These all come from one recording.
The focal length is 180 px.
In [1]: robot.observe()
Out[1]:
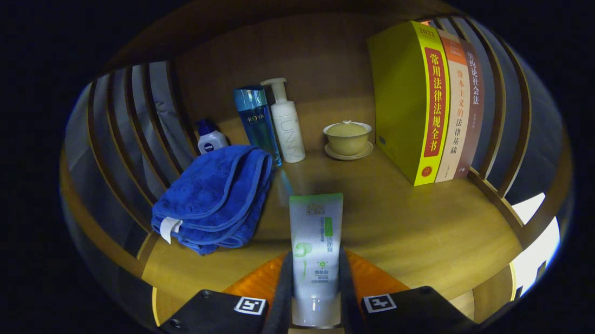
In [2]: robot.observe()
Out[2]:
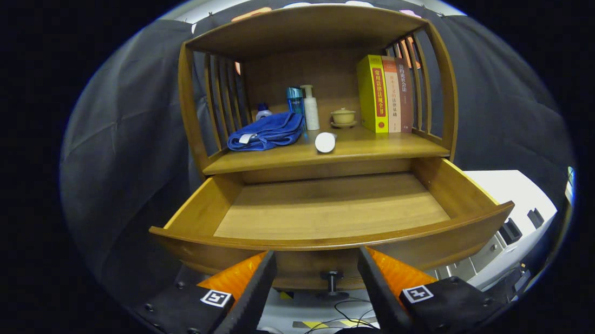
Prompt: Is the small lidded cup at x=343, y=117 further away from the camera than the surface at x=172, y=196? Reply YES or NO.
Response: NO

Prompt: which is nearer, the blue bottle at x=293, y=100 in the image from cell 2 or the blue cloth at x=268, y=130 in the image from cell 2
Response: the blue cloth

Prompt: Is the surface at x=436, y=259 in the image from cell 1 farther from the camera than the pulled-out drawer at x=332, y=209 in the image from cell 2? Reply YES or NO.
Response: NO

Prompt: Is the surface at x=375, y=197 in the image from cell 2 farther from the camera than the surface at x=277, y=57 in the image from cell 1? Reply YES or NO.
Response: YES

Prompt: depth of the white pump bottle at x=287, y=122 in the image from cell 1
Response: 347 mm

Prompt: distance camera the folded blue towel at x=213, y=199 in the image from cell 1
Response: 200 mm

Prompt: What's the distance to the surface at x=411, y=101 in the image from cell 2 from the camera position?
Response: 399 mm

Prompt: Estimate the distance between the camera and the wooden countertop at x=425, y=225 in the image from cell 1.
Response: 155 mm

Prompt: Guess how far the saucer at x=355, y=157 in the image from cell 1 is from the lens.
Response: 319 mm

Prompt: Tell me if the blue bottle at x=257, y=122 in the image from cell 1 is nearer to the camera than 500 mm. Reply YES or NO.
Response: YES

